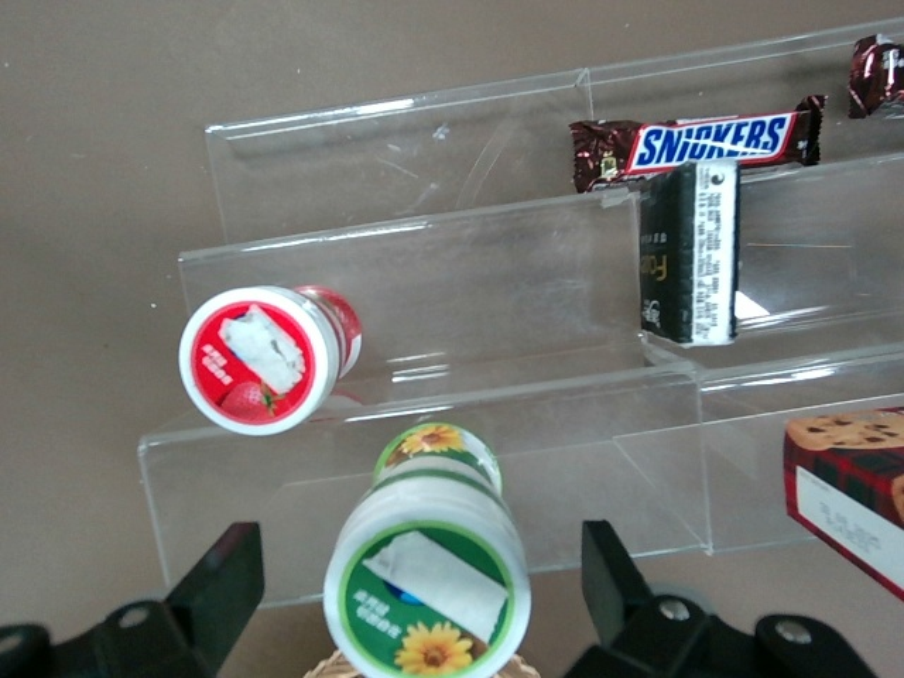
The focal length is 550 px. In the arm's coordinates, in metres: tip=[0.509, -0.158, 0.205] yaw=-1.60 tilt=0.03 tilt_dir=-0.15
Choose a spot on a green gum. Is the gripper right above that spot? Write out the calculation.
Green gum: at (427, 567)
Going straight down, the gripper lands at: (424, 526)
Offset right in the picture ≈ 0.001 m
Offset up in the picture ≈ -0.002 m
Picture right, in the arm's axes = (cos(yaw), sin(yaw)) = (cos(-1.60), sin(-1.60)) = (-0.029, -1.000)
Picture up, in the arm's axes = (-sin(yaw), cos(yaw)) = (1.000, -0.029)
Move = offset right * picture right + offset up * picture up = 0.001 * (-0.029, -1.000) + (-0.002) * (1.000, -0.029) = (-0.002, -0.001) m
Goal = tip + move = (0.509, -0.158) + (-0.002, -0.001) = (0.507, -0.159) m
Length of the move = sqrt((-0.002)^2 + (-0.001)^2) = 0.002 m
Lined up (within 0.02 m)? 0.002 < 0.02, so yes
